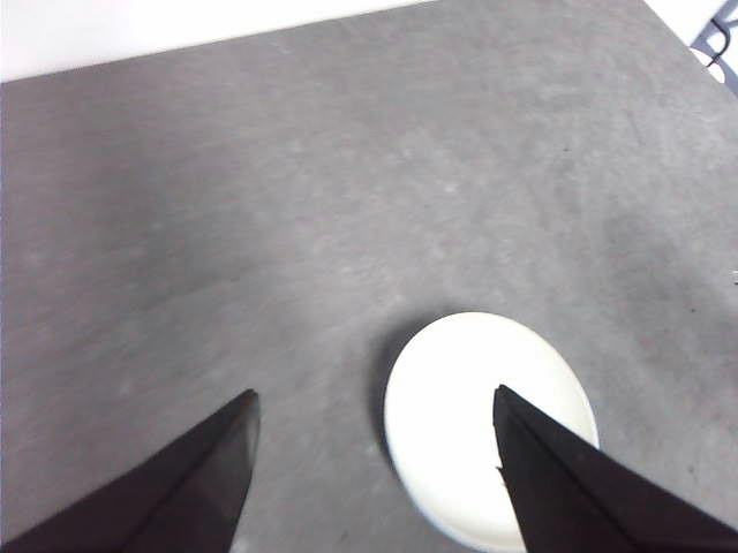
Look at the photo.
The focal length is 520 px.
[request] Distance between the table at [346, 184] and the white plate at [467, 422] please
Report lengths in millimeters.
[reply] 275 millimeters.
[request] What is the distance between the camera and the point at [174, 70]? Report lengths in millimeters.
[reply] 578 millimeters.
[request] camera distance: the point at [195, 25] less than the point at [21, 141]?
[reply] Nope.
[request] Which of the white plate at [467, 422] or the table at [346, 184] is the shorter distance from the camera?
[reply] The white plate.
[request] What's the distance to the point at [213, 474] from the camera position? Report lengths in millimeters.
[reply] 95 millimeters.
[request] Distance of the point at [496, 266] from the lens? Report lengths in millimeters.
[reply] 568 millimeters.
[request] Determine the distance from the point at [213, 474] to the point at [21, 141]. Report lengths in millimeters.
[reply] 533 millimeters.
